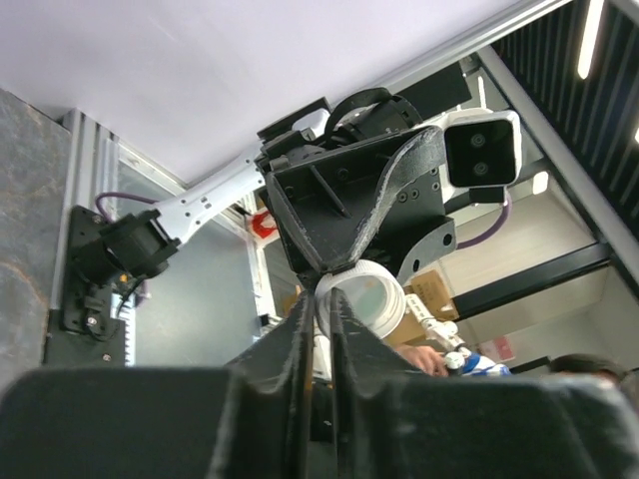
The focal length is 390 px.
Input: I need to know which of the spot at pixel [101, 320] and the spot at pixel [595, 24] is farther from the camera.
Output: spot at pixel [595, 24]
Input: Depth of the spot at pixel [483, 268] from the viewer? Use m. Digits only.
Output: 4.03
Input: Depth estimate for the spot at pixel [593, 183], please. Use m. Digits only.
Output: 3.64
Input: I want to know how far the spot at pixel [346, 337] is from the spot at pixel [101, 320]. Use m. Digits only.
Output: 0.56
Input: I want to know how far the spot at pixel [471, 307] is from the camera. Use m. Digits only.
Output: 3.92
